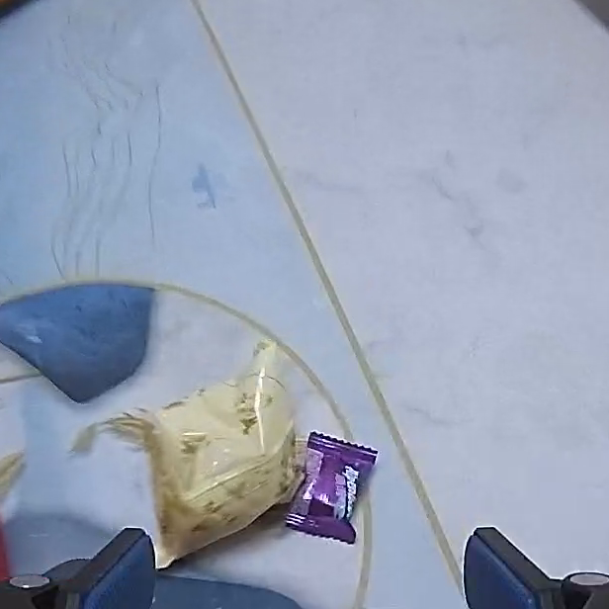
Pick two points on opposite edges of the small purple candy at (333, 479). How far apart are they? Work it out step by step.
True size: about 4.0 cm
Edge pixels: (318, 536), (344, 442)
Apparent size = sqrt((344 - 318)^2 + (536 - 442)^2) = 98 px
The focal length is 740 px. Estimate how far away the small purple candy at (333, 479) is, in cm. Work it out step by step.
Distance = focal length * true size / apparent size = 740 * 4.0 / 98 = 30.2 cm
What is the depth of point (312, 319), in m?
0.353
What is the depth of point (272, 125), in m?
0.430
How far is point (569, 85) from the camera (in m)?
0.476
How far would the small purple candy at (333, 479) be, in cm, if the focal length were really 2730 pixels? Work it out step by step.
Distance = focal length * true size / apparent size = 2730 * 4.0 / 98 = 111.4 cm
